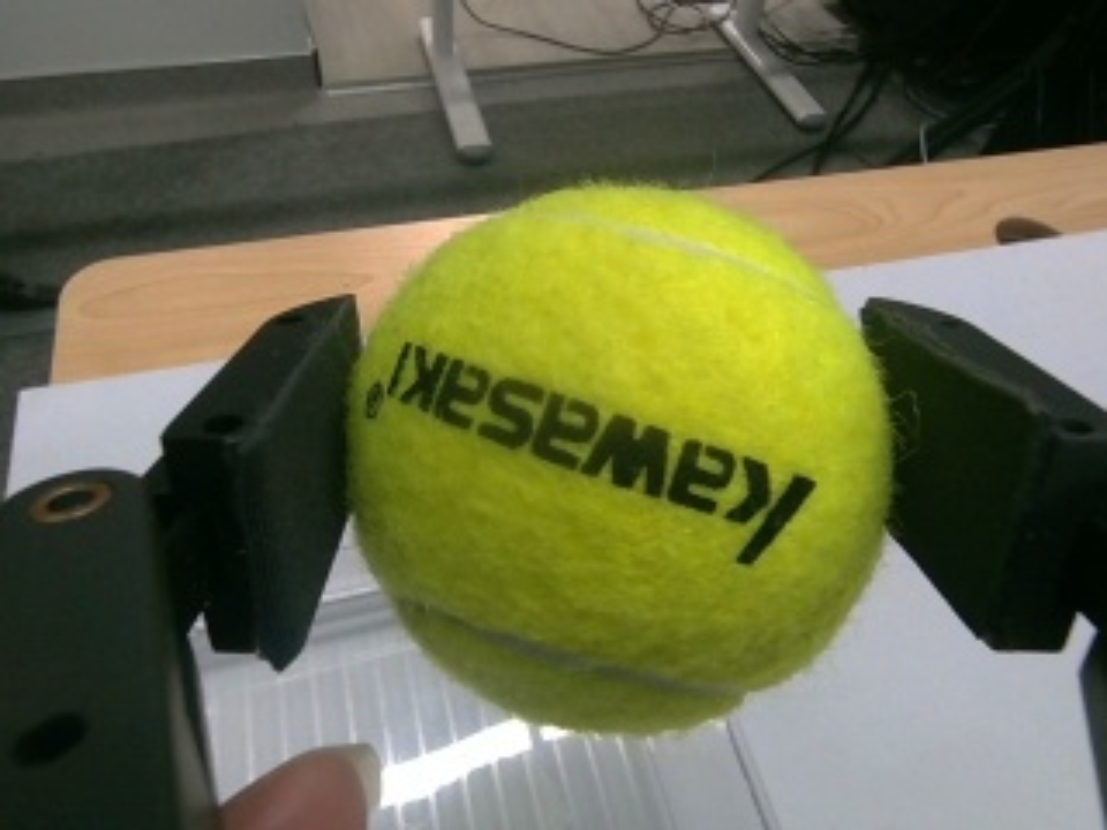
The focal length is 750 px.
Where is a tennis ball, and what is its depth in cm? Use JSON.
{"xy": [617, 437], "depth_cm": 8.0}
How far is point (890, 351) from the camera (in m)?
0.10
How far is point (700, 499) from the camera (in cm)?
8.1
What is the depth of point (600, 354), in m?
0.08
